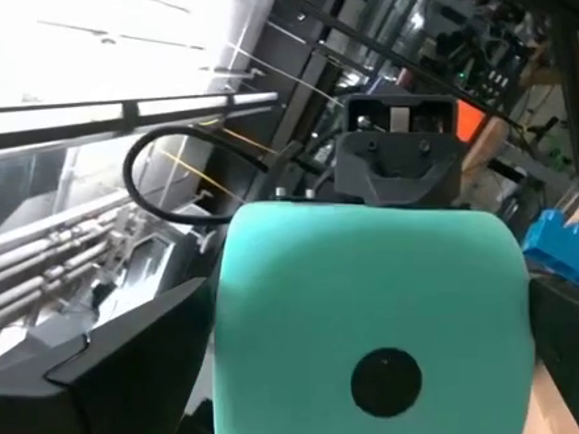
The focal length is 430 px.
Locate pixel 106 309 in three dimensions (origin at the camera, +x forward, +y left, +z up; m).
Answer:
(3.796, 1.549, -0.790)

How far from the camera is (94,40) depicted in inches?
103.08

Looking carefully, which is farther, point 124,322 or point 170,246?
point 170,246

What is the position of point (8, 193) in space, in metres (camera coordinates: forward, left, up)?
(1.979, 1.209, 0.101)

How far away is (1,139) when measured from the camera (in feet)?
5.018

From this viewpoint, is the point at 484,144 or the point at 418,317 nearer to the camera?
the point at 418,317

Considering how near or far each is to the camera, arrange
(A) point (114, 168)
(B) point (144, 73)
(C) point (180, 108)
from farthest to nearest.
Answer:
(A) point (114, 168) → (B) point (144, 73) → (C) point (180, 108)

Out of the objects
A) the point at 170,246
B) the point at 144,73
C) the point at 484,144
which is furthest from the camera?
the point at 170,246

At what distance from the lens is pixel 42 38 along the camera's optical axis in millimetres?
2337

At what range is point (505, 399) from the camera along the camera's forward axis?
0.092 m

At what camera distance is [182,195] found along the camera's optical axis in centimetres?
447.8

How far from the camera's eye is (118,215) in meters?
3.730

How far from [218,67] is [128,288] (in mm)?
2162

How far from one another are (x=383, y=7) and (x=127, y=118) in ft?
7.862

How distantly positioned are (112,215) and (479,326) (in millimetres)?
3854

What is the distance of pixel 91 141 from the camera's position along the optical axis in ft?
6.528

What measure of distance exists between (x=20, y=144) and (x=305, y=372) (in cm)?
180.0

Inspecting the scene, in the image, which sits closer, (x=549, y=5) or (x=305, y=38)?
(x=549, y=5)

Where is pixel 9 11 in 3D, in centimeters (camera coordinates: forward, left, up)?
(214.6, 129.5, 95.9)

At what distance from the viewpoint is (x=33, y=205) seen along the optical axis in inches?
110.11

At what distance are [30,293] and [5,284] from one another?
0.245 meters

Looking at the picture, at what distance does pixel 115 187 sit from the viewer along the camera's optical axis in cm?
351.9

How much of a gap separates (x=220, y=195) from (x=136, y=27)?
75.46 inches
